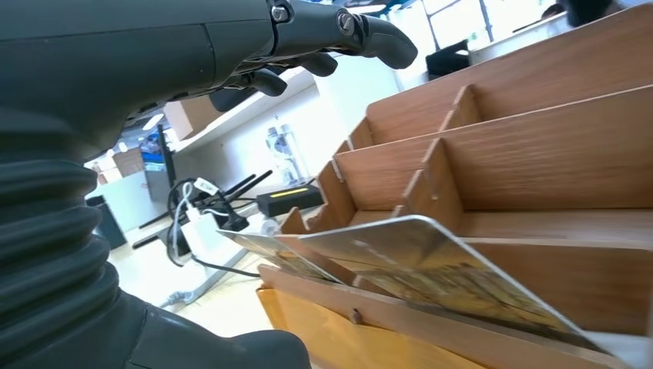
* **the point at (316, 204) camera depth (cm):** 55.2
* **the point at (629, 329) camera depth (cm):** 9.2
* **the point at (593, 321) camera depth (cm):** 9.9
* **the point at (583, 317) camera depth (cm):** 10.1
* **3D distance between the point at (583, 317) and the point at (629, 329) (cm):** 1.0
